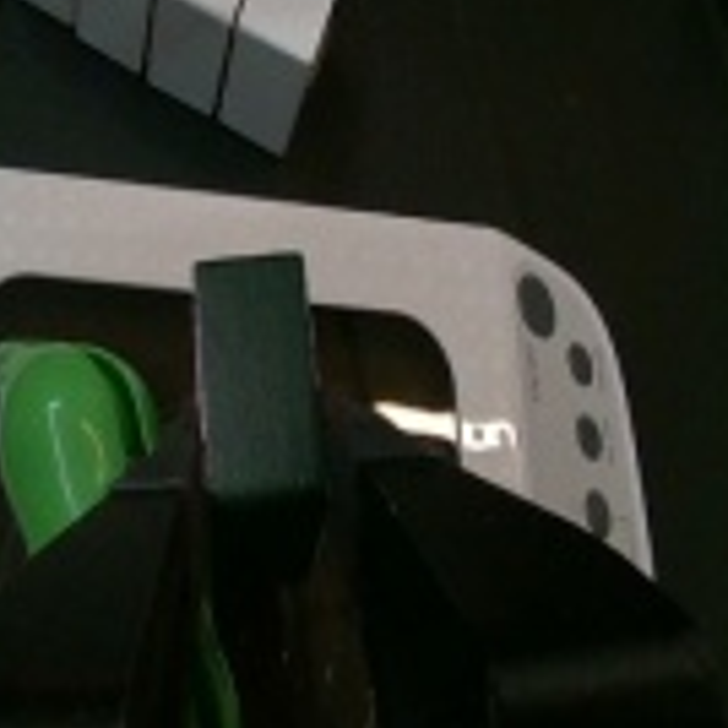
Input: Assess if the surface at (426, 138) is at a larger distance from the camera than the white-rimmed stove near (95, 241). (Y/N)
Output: Y
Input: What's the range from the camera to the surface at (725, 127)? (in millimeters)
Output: Around 343 mm.
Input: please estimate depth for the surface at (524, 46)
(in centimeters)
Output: 32.8 cm from the camera.
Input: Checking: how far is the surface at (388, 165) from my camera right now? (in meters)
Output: Its depth is about 0.296 m.
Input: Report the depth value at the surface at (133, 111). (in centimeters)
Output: About 27.2 cm.
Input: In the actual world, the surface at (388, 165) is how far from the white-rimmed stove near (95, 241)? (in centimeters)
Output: 11.5 cm or so.
